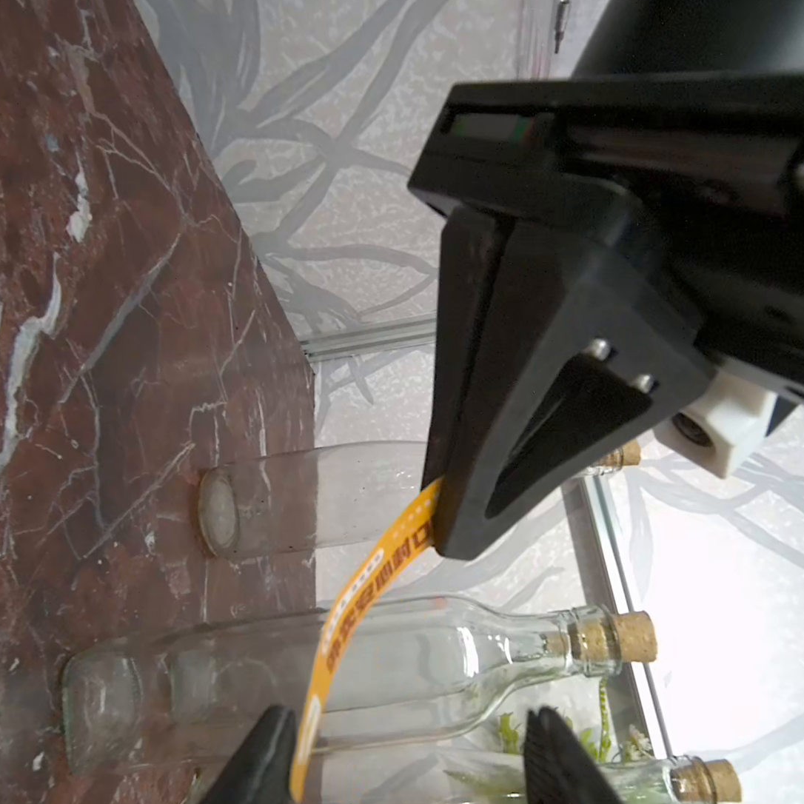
Reaching the strip at <367, 579> means the fingers travel 0 inches to the left, 0 inches up and 1 inch forward.
